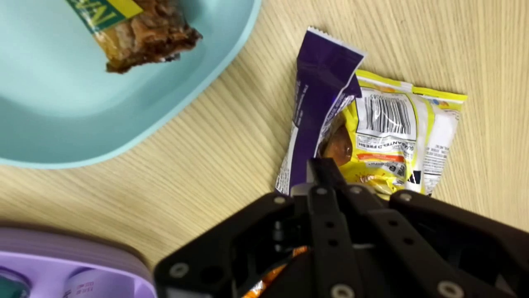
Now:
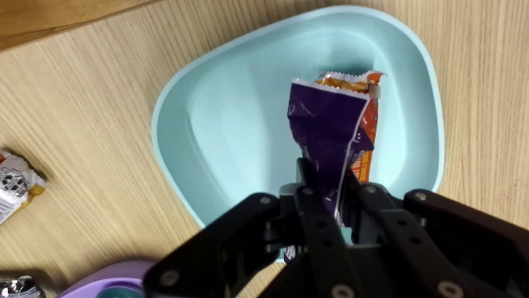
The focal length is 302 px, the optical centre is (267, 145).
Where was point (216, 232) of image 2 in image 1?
on the gripper
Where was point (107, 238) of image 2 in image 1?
out of view
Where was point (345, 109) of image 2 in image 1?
moved
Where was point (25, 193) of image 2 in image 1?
out of view
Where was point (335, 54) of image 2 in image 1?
out of view
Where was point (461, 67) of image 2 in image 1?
out of view
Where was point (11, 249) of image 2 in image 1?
out of view
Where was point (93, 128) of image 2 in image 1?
out of view
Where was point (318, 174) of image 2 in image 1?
moved
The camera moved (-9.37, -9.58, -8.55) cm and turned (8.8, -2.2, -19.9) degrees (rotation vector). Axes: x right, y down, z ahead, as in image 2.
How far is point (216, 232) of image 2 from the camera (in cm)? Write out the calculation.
Same point in image 1: it moves with the camera, so can't triangulate
Depth ~ 10.1 cm
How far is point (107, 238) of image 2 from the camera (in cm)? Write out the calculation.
Same point in image 1: out of view, so can't triangulate
Depth ~ 28.4 cm
